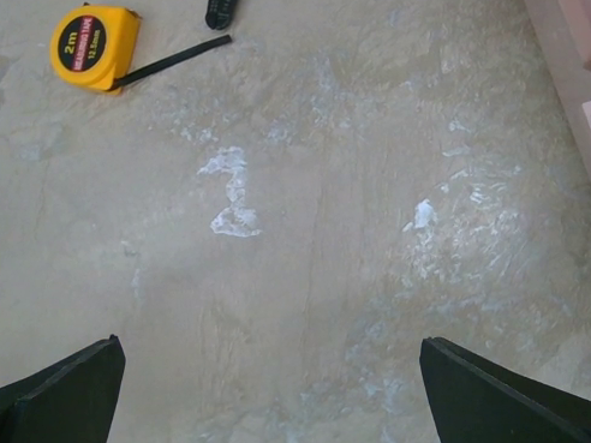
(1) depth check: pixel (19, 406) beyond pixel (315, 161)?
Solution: no
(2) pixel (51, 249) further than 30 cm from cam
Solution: yes
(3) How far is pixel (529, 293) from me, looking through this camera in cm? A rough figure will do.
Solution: 28 cm
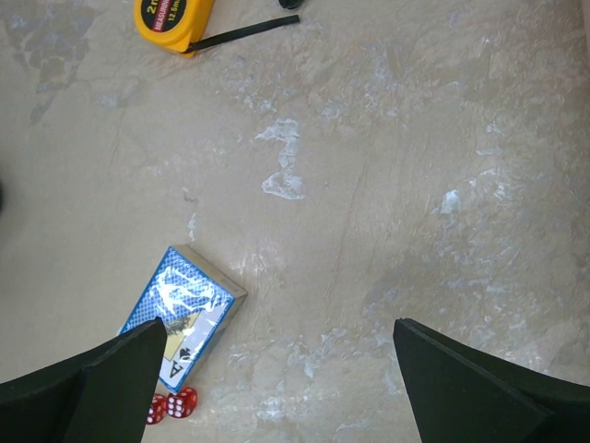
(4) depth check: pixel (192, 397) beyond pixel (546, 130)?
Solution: yes
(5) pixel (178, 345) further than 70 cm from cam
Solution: no
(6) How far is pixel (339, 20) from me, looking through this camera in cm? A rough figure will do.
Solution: 28 cm
